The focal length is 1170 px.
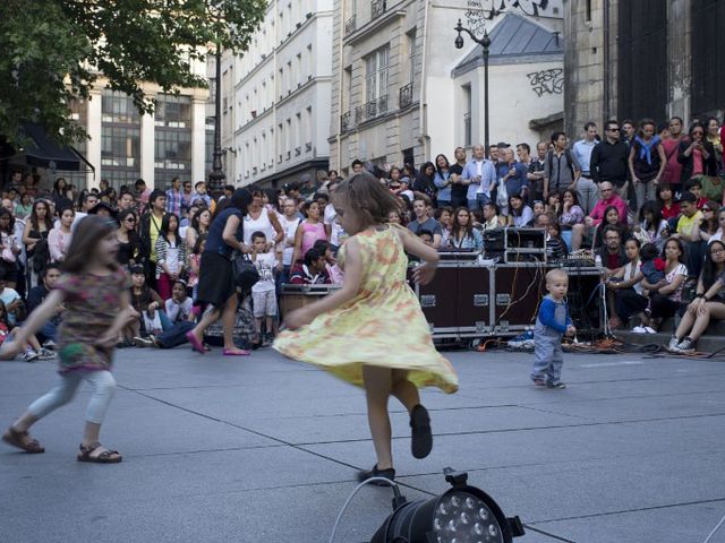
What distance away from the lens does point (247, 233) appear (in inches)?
645

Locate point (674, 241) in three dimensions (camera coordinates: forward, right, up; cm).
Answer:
(1496, 401, 39)

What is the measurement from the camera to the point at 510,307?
50.5 feet

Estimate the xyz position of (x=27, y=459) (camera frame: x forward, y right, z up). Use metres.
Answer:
(6.77, -1.93, -1.09)

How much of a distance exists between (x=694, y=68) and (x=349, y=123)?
23.0m

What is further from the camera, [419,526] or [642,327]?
[642,327]

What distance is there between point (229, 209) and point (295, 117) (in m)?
40.3

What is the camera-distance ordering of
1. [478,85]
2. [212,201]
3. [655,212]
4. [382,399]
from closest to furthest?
[382,399] → [655,212] → [212,201] → [478,85]

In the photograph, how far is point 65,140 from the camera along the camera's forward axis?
26.6 m

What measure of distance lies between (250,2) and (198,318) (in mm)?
12952

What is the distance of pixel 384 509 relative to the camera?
5.38 meters

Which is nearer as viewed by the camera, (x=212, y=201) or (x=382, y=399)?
(x=382, y=399)

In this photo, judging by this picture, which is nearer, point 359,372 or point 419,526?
point 419,526

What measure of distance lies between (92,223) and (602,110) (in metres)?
22.3

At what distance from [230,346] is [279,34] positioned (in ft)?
147

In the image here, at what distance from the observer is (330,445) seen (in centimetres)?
713

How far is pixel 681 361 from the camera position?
503 inches

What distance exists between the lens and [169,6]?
86.6 ft

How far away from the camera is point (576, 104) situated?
28.3 m

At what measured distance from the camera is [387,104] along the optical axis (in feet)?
134

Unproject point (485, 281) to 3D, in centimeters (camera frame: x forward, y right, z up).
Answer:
(1532, 161, -13)

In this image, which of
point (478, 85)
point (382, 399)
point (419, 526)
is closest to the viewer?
point (419, 526)

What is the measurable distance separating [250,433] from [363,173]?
7.35 feet
